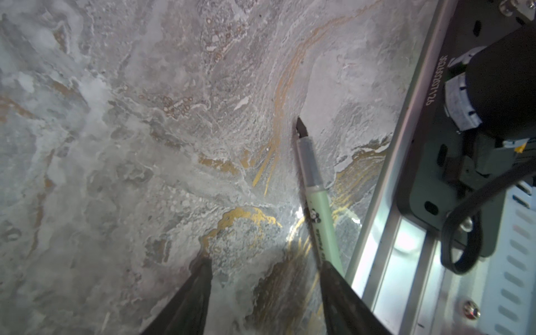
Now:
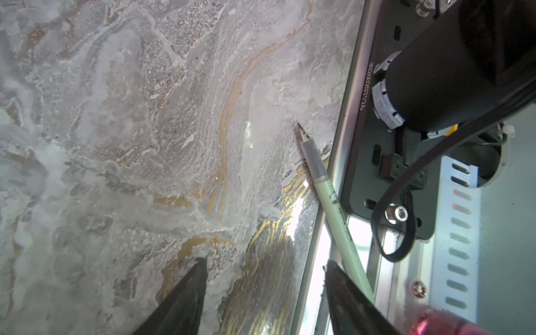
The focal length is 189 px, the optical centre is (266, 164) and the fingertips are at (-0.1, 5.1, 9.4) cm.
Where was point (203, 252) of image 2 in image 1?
[245, 226]
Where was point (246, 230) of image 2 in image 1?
[292, 211]
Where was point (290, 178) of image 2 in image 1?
[345, 164]
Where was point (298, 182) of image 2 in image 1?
[353, 170]
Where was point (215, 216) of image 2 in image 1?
[261, 190]
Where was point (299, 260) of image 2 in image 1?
[345, 255]
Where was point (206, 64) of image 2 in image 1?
[269, 24]
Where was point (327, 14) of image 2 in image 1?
out of view
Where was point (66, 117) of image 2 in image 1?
[116, 53]
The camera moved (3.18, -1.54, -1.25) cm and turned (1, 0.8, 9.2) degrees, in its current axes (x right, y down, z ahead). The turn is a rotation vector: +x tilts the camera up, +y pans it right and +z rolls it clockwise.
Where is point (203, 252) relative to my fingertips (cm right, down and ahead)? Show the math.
Same point in image 1: (245, 226)
Lens distortion: small
Corrected for the turn = (245, 226) rotated by (-1, -0.8, -9.2) degrees = (253, 233)
Disparity in x = 253 − 203 = 50 px
Pixels from centre = 253 − 266 = -13 px
Depth = (focal length × move right − pixels from centre × move ahead) ÷ disparity = (189 × 3.18 − (-13) × (-1.25)) ÷ 50 = (601.02 − 16.25) ÷ 50 = 584.77 ÷ 50 = 11.7 cm
Right of the camera ≈ -3.9 cm
Down from the camera ≈ 5.1 cm
From the fingertips = (right, down, depth) − fingertips = (-3.9, 5.1, 11.7) − (-0.1, 5.1, 9.4) = (-3.8, 0.0, 2.3) cm
Between the fingers? no
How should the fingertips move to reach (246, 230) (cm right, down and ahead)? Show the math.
Same point in image 1: (292, 211)
Lens distortion: small
Corrected for the turn = (292, 211) rotated by (-1, -0.8, -9.2) degrees = (297, 210)
Disparity in x = 297 − 246 = 51 px
Pixels from centre = 297 − 266 = 31 px
Depth = (focal length × move right − pixels from centre × move ahead) ÷ disparity = (189 × 3.18 − 31 × (-1.25)) ÷ 51 = (601.02 − (-38.75)) ÷ 51 = 639.77 ÷ 51 = 12.5 cm
Right of the camera ≈ -1.3 cm
Down from the camera ≈ 4.1 cm
From the fingertips = (right, down, depth) − fingertips = (-1.3, 4.1, 12.5) − (-0.1, 5.1, 9.4) = (-1.2, -1.0, 3.1) cm
Between the fingers? no
